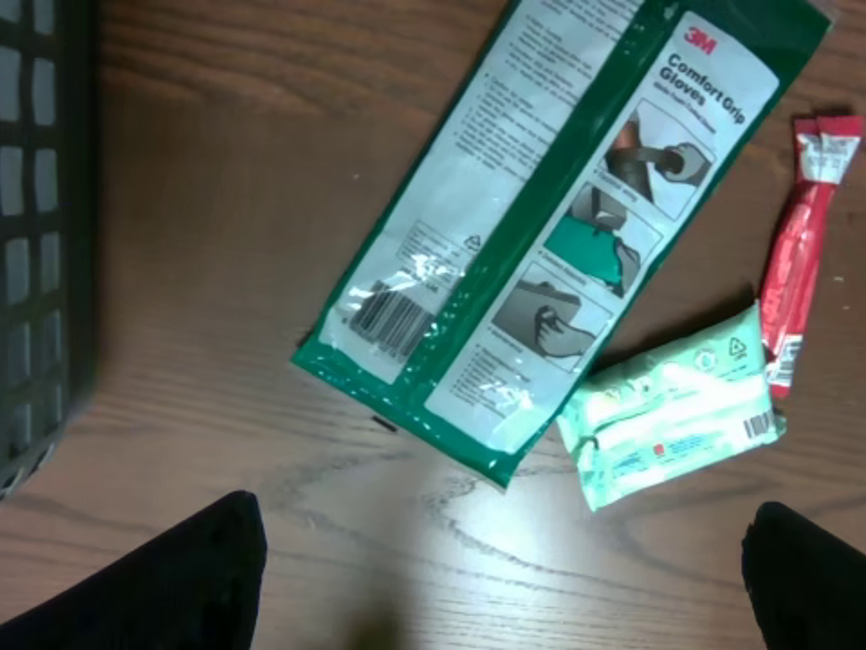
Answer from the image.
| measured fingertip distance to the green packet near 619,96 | 24.4 cm |
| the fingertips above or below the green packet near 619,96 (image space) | below |
